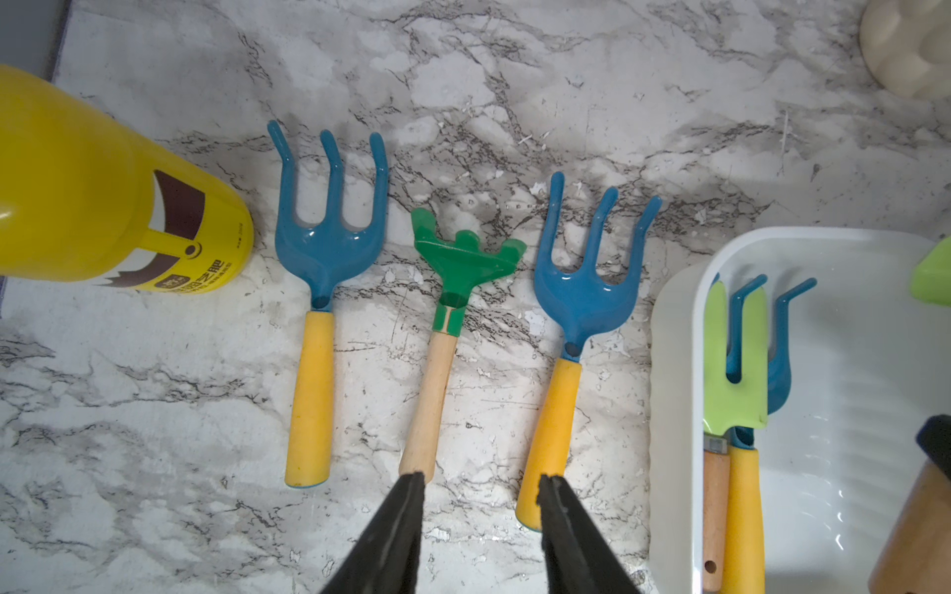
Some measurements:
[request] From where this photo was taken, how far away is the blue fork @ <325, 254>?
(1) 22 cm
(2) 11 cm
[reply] (1) 22 cm
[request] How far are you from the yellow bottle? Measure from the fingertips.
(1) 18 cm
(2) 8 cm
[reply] (1) 18 cm
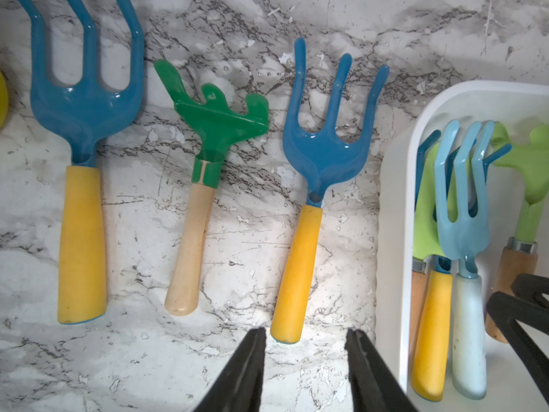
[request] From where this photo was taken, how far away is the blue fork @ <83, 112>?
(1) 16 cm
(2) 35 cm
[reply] (1) 16 cm
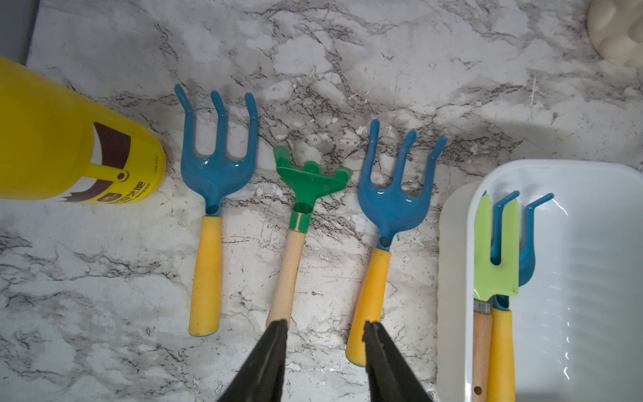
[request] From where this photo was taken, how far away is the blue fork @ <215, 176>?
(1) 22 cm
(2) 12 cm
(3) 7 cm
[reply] (1) 22 cm
